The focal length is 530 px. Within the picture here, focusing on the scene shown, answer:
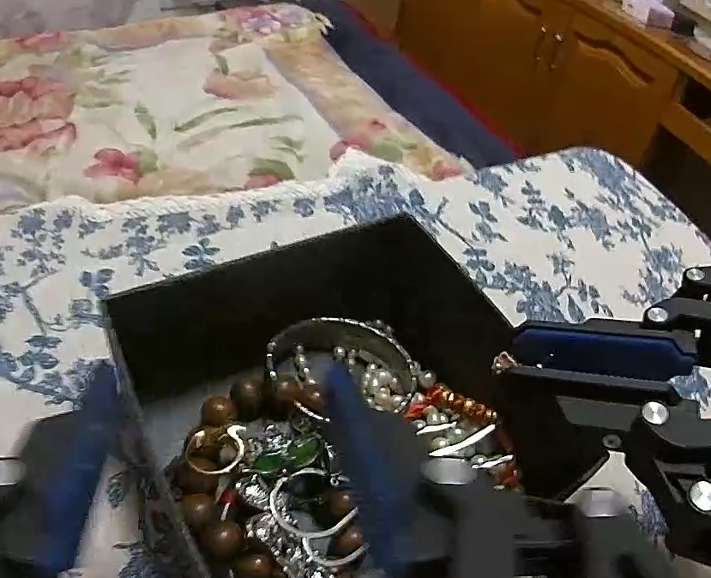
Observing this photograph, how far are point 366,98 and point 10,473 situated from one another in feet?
3.333

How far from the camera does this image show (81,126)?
2.538 ft

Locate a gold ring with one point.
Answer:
(213,449)

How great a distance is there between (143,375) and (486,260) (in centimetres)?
19.7

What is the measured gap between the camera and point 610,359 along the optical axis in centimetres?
14.3

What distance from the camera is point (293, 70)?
1.027 m

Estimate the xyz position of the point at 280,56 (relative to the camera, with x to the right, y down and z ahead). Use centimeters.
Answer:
(-14.6, -50.5, 106.2)

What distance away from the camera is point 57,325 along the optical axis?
20.8 centimetres

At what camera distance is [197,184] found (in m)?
0.715

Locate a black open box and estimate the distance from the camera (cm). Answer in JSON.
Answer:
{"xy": [312, 286], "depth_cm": 20.8}

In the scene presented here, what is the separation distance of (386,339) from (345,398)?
0.109 metres

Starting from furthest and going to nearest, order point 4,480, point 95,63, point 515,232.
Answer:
point 95,63
point 515,232
point 4,480

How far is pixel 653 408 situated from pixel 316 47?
115.9 cm

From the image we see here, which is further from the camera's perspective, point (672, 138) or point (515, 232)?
point (672, 138)

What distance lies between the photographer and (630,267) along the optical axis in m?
0.323

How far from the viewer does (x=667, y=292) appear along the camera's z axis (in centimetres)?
31.5

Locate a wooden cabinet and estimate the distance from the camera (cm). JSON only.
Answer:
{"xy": [569, 59], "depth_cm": 127.4}

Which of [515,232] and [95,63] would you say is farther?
[95,63]

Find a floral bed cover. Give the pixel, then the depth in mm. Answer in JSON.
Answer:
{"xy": [89, 119], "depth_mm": 797}

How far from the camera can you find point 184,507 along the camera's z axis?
15.5 cm

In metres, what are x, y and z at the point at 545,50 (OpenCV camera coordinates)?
(0.574, -0.644, 1.329)
